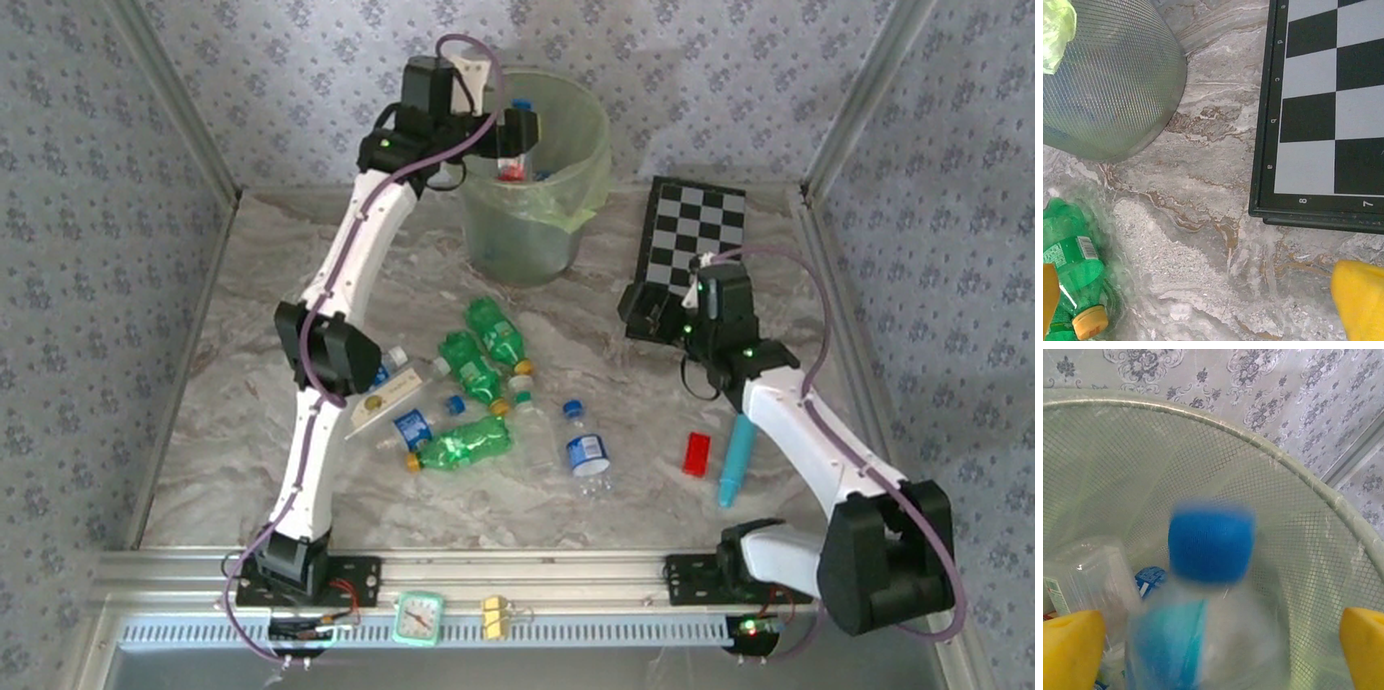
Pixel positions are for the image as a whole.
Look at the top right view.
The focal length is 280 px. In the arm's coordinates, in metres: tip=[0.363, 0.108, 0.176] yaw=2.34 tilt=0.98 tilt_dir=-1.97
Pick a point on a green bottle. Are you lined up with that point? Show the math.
Green bottle: pixel (1071, 266)
Where the gripper would land if lowered vertically: (1297, 284)
Error right in the picture ≈ -0.205 m
Error up in the picture ≈ 0.023 m
Picture right, in the arm's axes = (cos(yaw), sin(yaw)) = (cos(2.34), sin(2.34)) = (-0.696, 0.718)
Picture up, in the arm's axes = (-sin(yaw), cos(yaw)) = (-0.718, -0.696)
Move = error right × picture right + error up × picture up = -0.205 × (-0.696, 0.718) + 0.023 × (-0.718, -0.696) = (0.126, -0.163) m
Target = tip + move = (0.363, 0.108) + (0.126, -0.163) = (0.489, -0.055) m
Distance to move = √(0.126² + (-0.163)²) = 0.206 m
Lined up (within 0.02 m)? 0.206 ≥ 0.02, so no
